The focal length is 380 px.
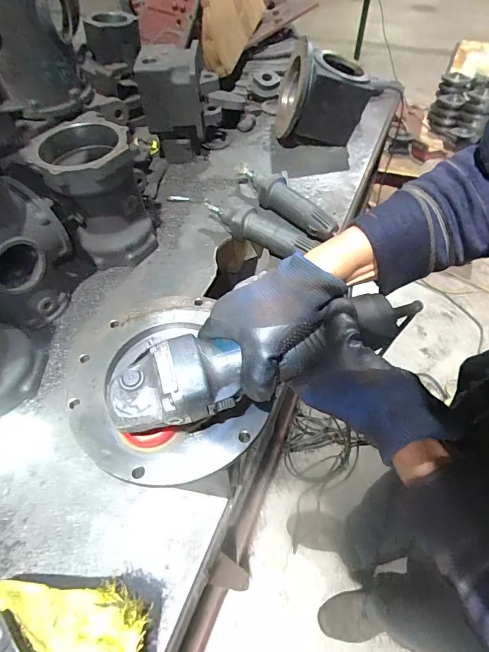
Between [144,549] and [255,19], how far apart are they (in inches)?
56.61

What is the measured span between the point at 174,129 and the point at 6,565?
2.969 feet

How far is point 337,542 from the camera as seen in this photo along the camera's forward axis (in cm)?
110.5

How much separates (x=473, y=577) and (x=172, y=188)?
916 millimetres

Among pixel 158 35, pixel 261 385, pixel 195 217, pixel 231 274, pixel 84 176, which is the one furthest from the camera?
pixel 231 274

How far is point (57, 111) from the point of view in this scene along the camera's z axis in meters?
0.730

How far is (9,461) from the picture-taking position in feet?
1.853

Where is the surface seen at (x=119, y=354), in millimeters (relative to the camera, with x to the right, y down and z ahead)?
(-151, 34, 457)

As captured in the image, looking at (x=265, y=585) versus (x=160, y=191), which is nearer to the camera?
(x=160, y=191)

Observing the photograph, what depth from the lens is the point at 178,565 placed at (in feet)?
1.611

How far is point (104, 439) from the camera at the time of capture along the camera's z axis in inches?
15.40

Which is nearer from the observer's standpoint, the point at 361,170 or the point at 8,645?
the point at 8,645

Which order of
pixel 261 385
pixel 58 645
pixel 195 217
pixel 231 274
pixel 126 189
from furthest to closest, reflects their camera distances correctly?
pixel 231 274, pixel 195 217, pixel 126 189, pixel 58 645, pixel 261 385

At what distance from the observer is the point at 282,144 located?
3.301 feet

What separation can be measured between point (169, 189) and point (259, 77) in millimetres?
498

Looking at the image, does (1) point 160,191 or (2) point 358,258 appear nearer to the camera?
(2) point 358,258

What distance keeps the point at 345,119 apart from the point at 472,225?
0.733 meters

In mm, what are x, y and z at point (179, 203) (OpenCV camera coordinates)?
(-156, -293, 905)

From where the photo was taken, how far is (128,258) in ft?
2.572

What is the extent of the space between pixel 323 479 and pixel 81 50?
1.365 meters

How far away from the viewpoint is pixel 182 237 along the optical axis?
845 mm

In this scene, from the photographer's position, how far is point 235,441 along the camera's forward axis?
392 millimetres

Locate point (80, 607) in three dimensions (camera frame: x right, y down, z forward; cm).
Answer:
(-17.8, 30.5, 41.1)
